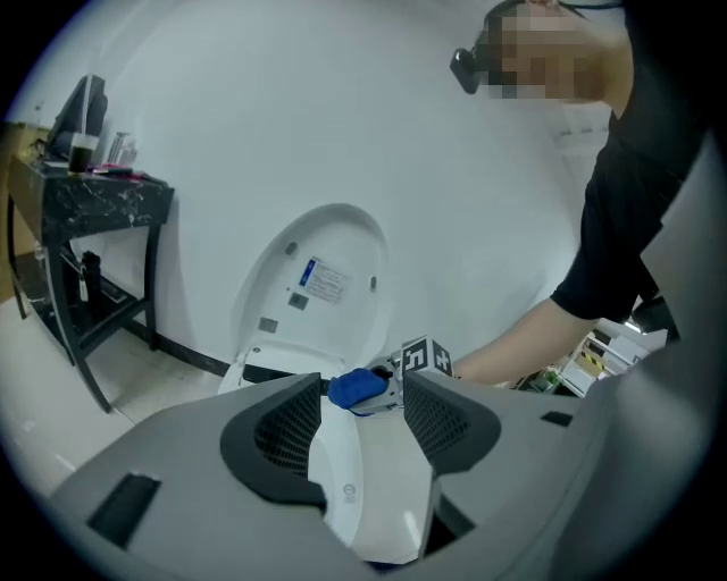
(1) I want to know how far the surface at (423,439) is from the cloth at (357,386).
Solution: ~8.8 inches
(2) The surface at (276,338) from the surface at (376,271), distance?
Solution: ~14.3 inches
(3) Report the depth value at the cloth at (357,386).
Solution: ~11.3 inches
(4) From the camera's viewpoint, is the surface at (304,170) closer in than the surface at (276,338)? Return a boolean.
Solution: true
